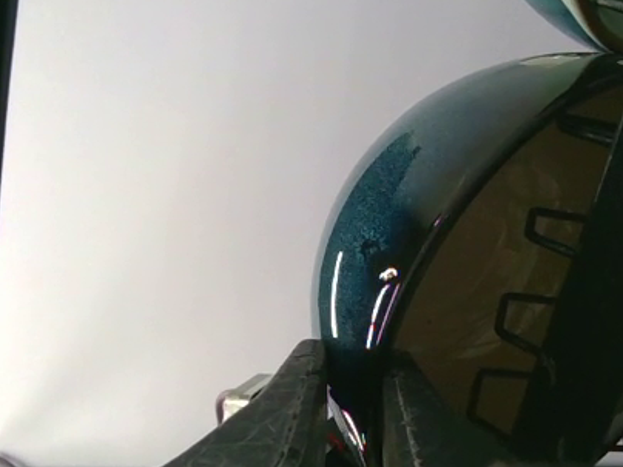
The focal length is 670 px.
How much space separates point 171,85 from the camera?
33.02 inches

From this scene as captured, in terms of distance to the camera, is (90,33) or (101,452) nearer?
(90,33)

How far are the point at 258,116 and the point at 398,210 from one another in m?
0.698

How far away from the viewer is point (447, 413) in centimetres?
9.7

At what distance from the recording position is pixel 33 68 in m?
0.892

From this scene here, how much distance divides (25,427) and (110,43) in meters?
0.567

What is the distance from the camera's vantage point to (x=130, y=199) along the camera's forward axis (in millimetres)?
881

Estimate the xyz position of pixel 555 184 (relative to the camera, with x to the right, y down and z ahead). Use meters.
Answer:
(0.055, -0.011, 0.148)

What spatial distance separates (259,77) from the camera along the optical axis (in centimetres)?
80.5

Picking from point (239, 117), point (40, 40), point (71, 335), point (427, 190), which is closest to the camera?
point (427, 190)

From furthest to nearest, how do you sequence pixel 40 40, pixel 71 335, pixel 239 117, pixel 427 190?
pixel 71 335, pixel 40 40, pixel 239 117, pixel 427 190

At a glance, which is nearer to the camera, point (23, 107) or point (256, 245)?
point (256, 245)

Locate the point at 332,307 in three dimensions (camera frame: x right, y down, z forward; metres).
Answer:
(0.005, 0.016, 0.141)

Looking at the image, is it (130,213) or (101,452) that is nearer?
(130,213)

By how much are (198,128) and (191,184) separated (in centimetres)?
6.9

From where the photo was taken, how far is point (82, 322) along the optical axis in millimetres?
936

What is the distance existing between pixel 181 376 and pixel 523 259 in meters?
0.806

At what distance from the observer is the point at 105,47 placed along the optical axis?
856 millimetres

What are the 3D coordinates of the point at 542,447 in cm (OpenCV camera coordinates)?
(4.7, 4.3, 12.9)

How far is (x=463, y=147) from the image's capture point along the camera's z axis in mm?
131

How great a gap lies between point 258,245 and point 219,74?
0.687 ft

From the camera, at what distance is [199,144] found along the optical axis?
841 millimetres

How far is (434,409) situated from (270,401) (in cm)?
2.6
